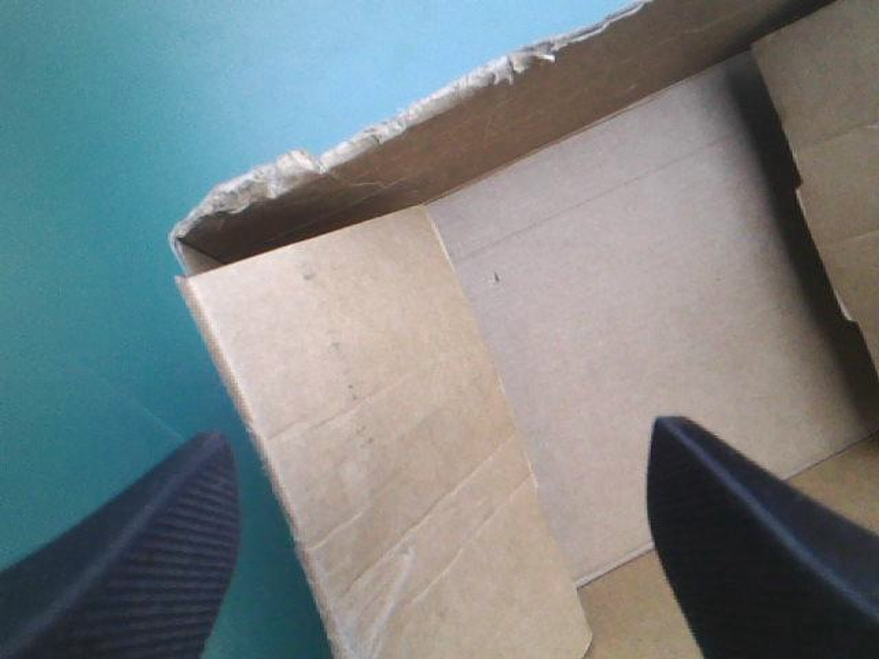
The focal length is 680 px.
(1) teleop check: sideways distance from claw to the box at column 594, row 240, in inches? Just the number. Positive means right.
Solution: 3.0
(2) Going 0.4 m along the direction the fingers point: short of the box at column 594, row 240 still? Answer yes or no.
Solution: No
